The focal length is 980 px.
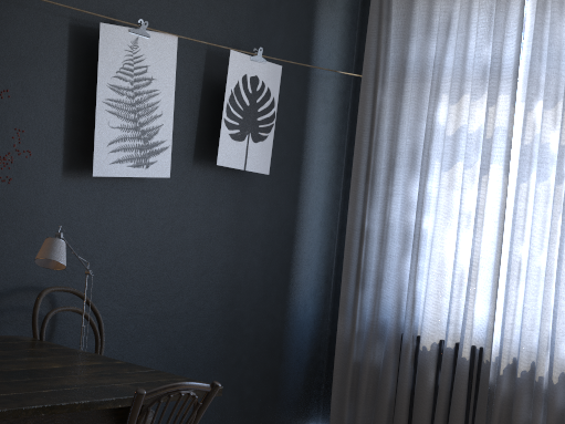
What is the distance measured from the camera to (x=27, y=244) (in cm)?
409

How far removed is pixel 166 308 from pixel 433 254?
144 cm

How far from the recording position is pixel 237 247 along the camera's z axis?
5116 millimetres

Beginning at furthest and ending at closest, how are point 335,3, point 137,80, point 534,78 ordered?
point 335,3 → point 534,78 → point 137,80

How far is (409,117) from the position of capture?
17.4 feet

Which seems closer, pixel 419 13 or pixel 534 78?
pixel 534 78

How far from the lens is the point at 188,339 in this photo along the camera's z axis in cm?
488

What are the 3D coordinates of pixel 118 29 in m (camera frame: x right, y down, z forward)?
(-0.71, -0.80, 4.27)

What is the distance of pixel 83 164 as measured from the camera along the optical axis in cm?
429

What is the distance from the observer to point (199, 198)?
4.87 meters

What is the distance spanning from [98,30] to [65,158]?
0.59 metres

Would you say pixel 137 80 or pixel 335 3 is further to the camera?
pixel 335 3

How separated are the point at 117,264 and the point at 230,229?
77 centimetres

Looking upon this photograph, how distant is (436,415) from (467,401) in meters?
0.19

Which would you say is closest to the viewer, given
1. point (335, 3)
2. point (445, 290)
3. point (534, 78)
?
point (534, 78)

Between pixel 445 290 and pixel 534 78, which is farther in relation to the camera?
pixel 445 290

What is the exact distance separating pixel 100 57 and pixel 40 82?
0.94ft

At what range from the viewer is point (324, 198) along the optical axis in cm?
567

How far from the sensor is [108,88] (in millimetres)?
4252

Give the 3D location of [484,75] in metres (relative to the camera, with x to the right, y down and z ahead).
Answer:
(1.03, -0.69, 5.10)

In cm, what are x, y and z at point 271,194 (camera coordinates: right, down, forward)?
(-6, -9, 530)

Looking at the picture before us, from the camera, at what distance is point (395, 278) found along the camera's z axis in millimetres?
5302

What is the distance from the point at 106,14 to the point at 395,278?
209 cm
